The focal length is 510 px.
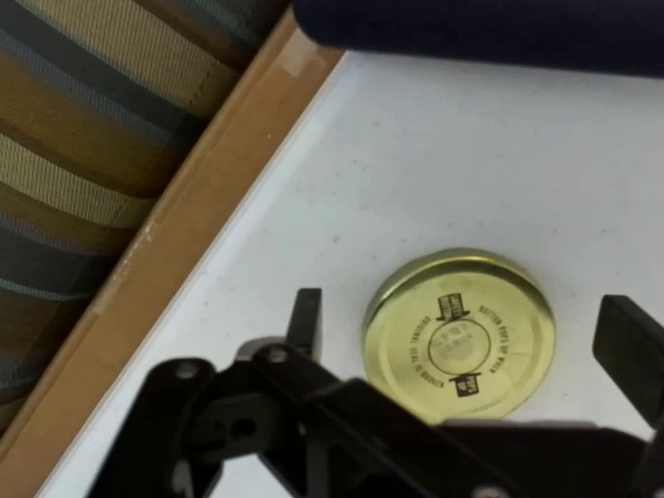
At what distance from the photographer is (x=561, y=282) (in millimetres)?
171

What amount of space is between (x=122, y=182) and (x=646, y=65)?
18.7 cm

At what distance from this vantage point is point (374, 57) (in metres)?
0.151

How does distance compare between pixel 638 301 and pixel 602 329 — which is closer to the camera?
pixel 602 329

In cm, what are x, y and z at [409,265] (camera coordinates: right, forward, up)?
(2.6, 16.9, -0.5)

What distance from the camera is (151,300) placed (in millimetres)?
205

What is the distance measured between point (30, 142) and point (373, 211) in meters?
0.133

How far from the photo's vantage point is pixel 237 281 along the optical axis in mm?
174

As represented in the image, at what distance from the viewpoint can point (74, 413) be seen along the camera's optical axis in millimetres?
224

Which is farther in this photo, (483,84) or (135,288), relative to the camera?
(135,288)

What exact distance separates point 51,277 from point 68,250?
0.016 metres

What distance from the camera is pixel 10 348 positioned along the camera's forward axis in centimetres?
23.8

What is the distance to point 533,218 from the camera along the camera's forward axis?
0.164 m

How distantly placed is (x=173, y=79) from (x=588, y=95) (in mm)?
149

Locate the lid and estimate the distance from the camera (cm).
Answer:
(460,339), 16.7 cm

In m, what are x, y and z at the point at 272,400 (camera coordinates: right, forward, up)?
(-0.012, 0.108, -0.032)

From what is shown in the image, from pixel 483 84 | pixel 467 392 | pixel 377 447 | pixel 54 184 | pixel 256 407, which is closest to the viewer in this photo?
pixel 377 447

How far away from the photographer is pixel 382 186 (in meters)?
0.162
